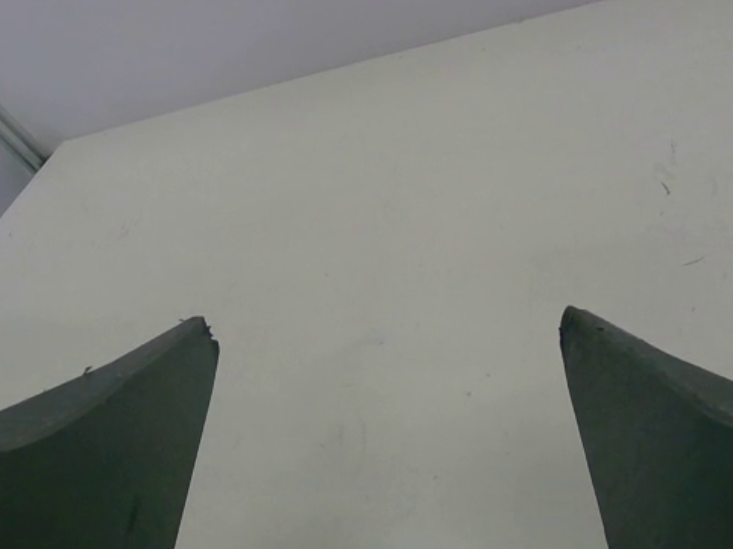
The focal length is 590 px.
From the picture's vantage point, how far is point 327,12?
26.01 inches

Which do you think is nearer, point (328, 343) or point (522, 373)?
point (522, 373)

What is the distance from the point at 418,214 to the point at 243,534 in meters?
0.263

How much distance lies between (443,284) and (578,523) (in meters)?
0.183

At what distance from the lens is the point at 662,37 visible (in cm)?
50.5

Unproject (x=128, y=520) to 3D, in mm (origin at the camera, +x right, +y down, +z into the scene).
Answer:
(-40, 42, 103)

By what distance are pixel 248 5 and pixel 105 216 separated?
293 millimetres

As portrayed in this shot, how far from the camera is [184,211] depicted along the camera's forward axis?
2.062ft

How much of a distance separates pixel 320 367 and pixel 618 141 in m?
0.281

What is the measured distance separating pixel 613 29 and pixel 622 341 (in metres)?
0.524

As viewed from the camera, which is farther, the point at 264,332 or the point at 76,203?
the point at 76,203

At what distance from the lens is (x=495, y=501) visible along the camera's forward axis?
0.311 meters

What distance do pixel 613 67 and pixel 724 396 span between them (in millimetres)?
490

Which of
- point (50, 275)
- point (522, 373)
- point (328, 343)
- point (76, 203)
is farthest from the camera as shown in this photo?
point (76, 203)

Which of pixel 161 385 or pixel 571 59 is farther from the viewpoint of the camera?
pixel 571 59

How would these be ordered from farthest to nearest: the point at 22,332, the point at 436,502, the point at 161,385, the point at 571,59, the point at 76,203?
the point at 76,203 → the point at 22,332 → the point at 571,59 → the point at 436,502 → the point at 161,385

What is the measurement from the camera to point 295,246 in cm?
51.6

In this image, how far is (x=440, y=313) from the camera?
0.406 metres

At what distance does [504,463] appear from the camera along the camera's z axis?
1.055ft

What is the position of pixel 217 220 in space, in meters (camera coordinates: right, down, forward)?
(-0.147, -0.054, 0.592)

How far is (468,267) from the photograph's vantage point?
0.422m

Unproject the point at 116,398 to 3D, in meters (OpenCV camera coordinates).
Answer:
(-0.041, 0.020, 0.099)

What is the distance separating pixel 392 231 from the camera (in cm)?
47.9
